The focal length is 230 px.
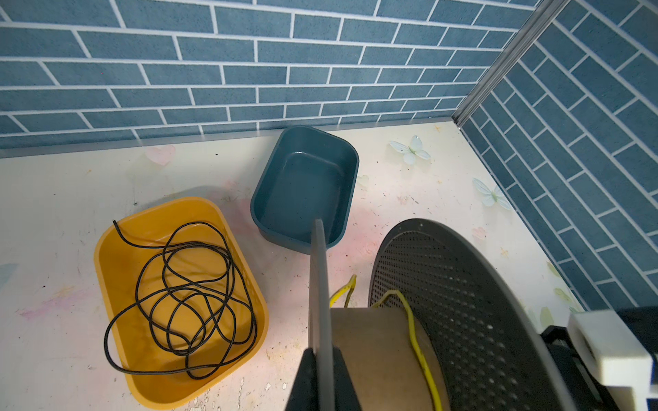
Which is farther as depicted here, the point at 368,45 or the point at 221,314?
the point at 368,45

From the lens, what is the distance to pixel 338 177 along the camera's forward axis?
519 mm

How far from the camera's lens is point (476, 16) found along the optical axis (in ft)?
1.615

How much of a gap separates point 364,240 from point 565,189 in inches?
20.54

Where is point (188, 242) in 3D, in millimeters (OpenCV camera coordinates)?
(-222, 28, 390)

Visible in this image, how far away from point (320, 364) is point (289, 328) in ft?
1.066

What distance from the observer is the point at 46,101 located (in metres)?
0.382

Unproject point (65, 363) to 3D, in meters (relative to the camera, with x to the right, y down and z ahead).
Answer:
(-0.333, 0.169, 0.300)

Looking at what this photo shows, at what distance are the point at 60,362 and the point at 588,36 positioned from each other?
1.059 m

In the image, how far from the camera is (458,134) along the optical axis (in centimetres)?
69.0

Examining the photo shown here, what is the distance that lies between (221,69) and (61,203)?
343 mm

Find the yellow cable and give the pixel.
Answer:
(413, 340)

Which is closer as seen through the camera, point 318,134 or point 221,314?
point 221,314

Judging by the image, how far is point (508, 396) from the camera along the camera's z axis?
2.97 inches

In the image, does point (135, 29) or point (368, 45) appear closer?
point (135, 29)

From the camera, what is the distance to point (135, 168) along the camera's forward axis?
435 millimetres

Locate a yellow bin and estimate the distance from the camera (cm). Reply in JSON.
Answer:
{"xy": [114, 231], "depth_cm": 32.2}

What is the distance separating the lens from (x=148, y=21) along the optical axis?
0.339 metres

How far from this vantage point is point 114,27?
1.094 feet
